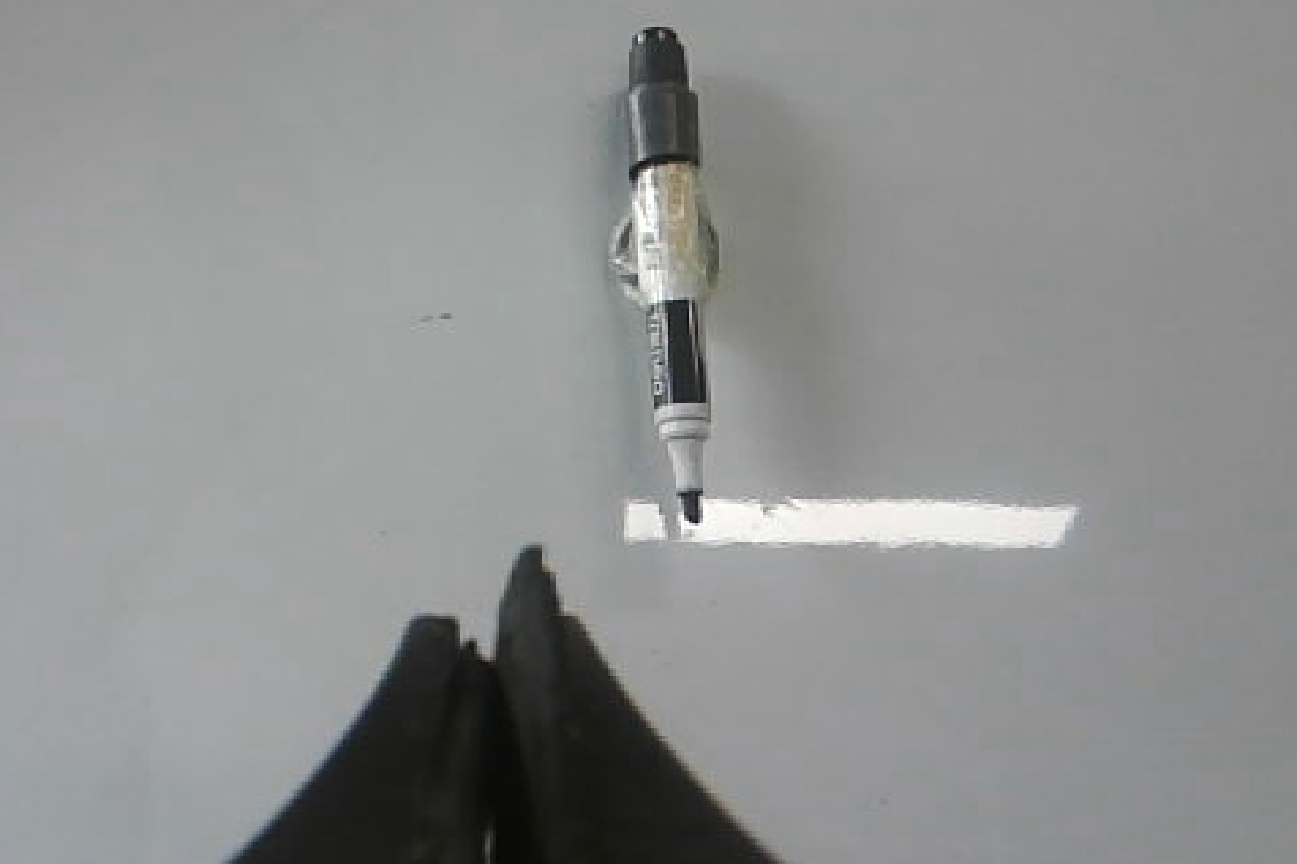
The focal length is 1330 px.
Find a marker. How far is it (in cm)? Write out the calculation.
Pixel: (671, 222)
Endpoints: (641, 32), (702, 489)
Span in pixels = √((702 − 641)² + (489 − 32)²) = 461 px
True span ≈ 12.6 cm
Depth = focal length × true span ÷ span in pixels = 1330 × 12.6 ÷ 461 = 36.4 cm
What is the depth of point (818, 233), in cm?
37.9
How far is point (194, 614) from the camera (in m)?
0.363
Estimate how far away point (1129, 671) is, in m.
0.358
